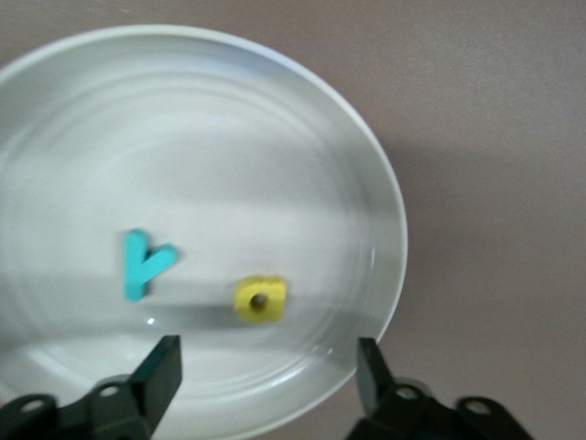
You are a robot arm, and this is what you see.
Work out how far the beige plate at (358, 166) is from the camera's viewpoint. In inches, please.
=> about 6.2 in
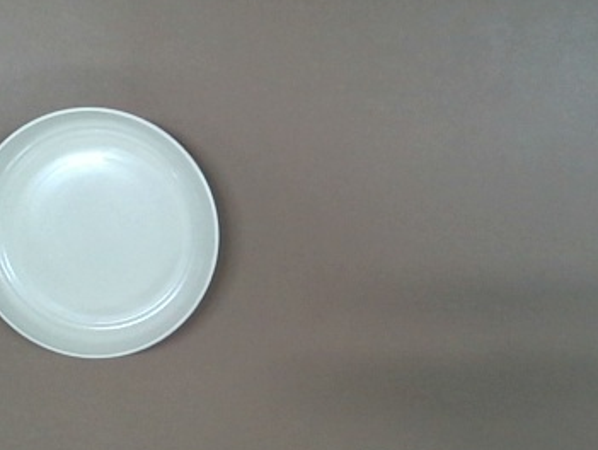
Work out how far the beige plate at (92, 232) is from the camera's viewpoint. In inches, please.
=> about 20.3 in
